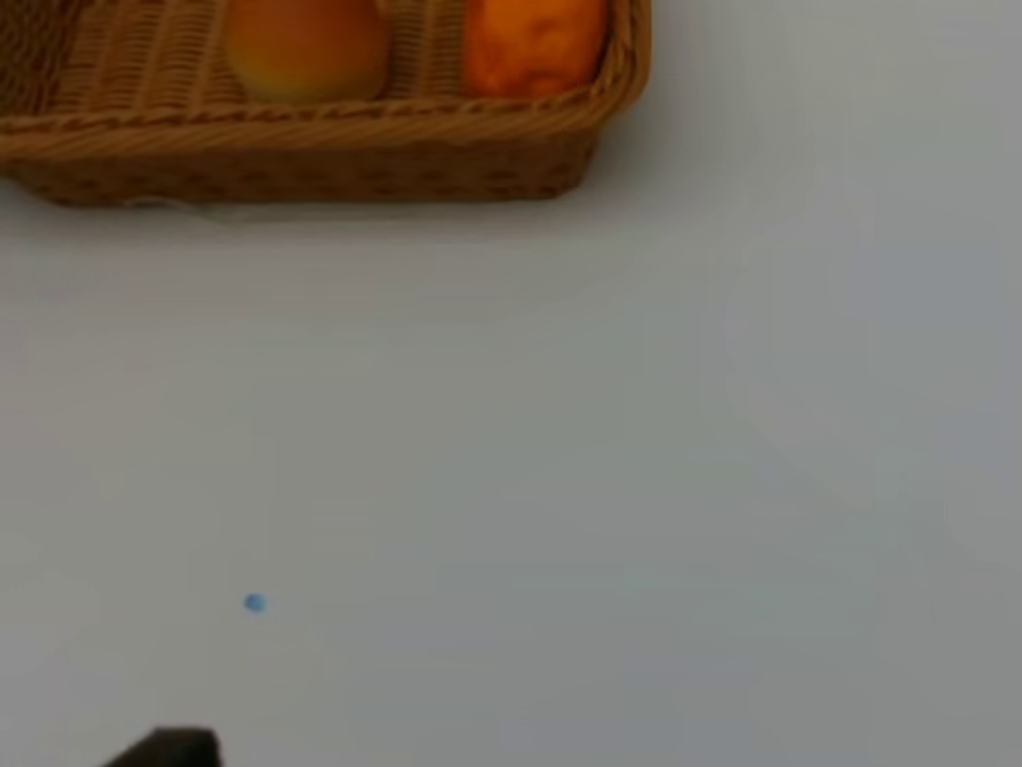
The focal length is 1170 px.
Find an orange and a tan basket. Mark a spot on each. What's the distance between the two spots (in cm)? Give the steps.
Orange: pixel (531, 41), depth ≈ 44.3 cm
Tan basket: pixel (311, 166), depth ≈ 45.8 cm
Difference in the image plane ≈ 9.6 cm
Depth difference = 45.8 − 44.3 = 1.5 cm
Straight-line distance = √(difference in the image plane² + depth difference²) = √(9.6² + 1.5²) = 9.7 cm
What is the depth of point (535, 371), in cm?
45.0
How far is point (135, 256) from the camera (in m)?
0.49
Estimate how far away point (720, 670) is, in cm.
38.4
